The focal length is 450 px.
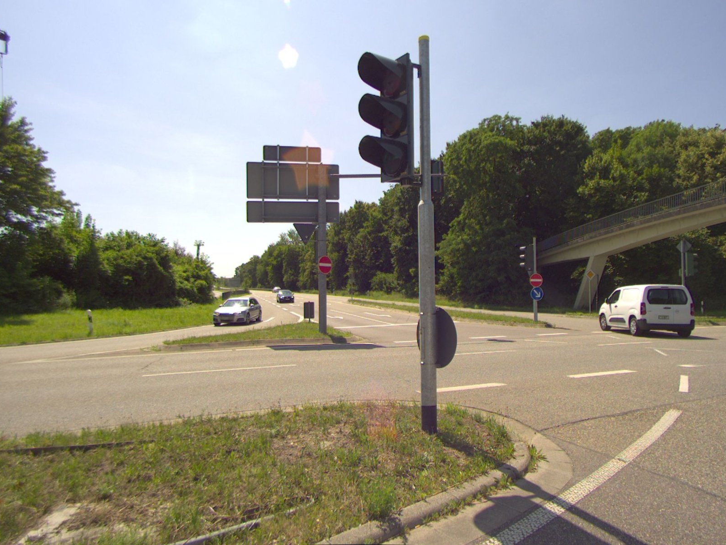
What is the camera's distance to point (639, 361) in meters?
9.07

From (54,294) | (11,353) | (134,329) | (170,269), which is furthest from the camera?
(170,269)

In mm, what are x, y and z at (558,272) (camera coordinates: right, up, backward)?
(21008, -36, -48104)

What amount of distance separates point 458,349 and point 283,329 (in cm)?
688

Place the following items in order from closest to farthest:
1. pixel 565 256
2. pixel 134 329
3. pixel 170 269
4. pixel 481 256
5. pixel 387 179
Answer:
pixel 387 179, pixel 134 329, pixel 170 269, pixel 565 256, pixel 481 256

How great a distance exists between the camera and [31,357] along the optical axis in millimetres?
10622

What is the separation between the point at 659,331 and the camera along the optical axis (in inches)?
645

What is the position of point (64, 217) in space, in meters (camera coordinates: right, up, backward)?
(-18.92, 3.34, -28.25)

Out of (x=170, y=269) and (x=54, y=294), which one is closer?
(x=54, y=294)

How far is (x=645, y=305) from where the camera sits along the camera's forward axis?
15205 millimetres

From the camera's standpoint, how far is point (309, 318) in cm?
2182

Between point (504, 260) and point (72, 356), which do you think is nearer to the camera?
point (72, 356)

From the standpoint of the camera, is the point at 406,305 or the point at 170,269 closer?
the point at 406,305

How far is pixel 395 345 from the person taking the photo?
479 inches

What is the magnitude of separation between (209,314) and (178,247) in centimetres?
1760

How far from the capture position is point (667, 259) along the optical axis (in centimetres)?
3646

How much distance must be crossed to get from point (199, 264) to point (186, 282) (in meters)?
3.76

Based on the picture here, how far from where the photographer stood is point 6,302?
69.1ft

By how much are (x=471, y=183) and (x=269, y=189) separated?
108ft

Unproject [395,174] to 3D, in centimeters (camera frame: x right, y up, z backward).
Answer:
(31, 90, -426)

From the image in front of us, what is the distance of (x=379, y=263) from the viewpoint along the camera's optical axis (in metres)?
77.4

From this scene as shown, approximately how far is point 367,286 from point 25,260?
56345 millimetres

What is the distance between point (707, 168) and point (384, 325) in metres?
37.2
